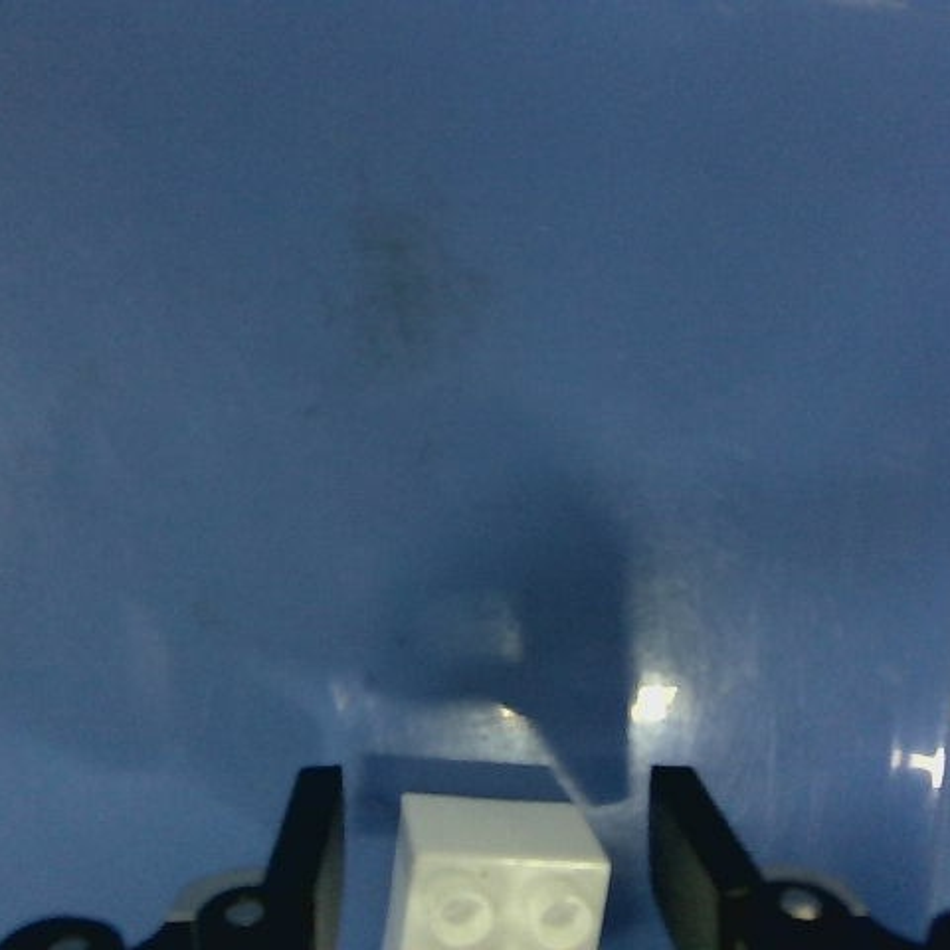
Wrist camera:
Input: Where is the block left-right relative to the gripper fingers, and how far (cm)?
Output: 0.3 left
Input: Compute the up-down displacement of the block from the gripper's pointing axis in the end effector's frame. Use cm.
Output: 0.5 down
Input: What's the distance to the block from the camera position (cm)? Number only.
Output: 14.8
